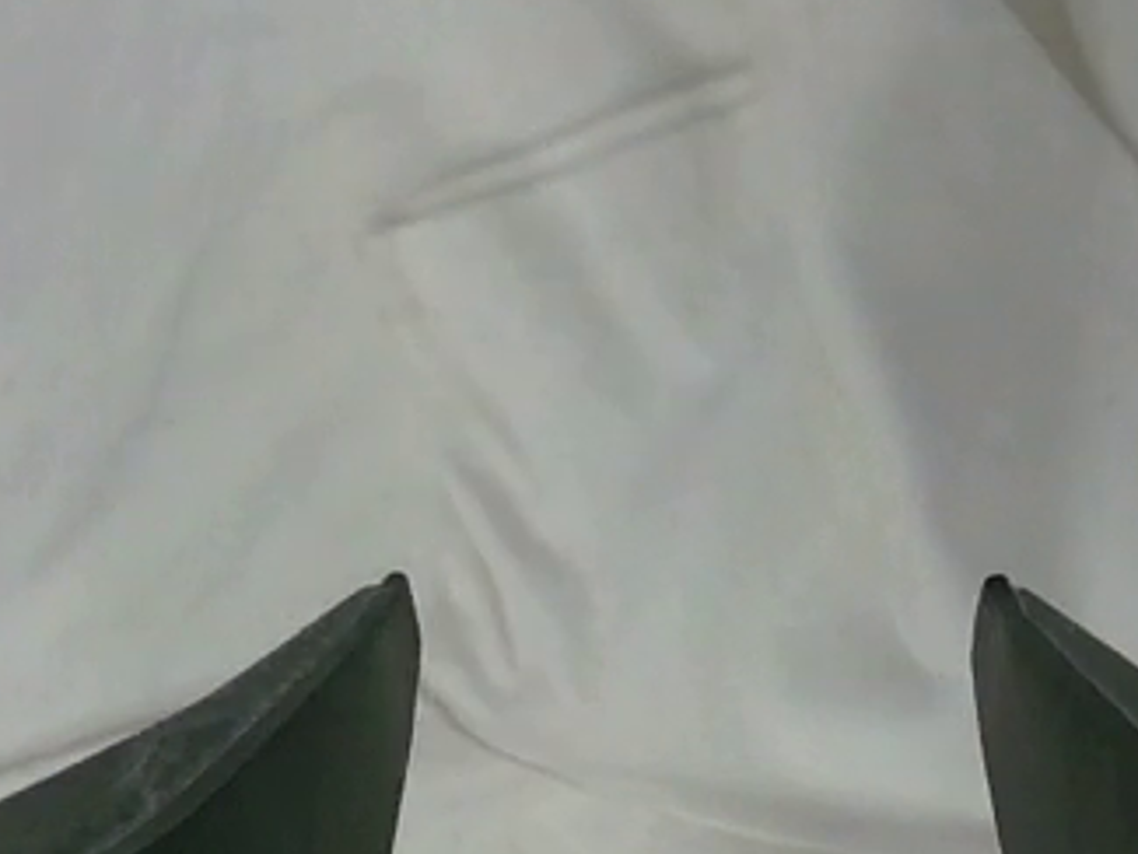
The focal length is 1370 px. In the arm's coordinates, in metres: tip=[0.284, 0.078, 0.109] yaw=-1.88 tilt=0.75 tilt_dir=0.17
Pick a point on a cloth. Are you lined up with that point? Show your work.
Cloth: at (695, 127)
Spot straight below the gripper: (920, 439)
Offset right in the image ≈ -0.041 m
Offset up in the image ≈ 0.053 m
Image right, in the arm's axes = (cos(yaw), sin(yaw)) = (cos(-1.88), sin(-1.88)) = (-0.304, -0.953)
Image up, in the arm's axes = (-sin(yaw), cos(yaw)) = (0.953, -0.304)
Move = offset right × image right + offset up × image up = -0.041 × (-0.304, -0.953) + 0.053 × (0.953, -0.304) = (0.063, 0.023) m
Goal = tip + move = (0.284, 0.078) + (0.063, 0.023) = (0.347, 0.101) m
Length of the move = √(0.063² + 0.023²) = 0.067 m
Lined up (within 0.02 m)? 0.067 ≥ 0.02, so no
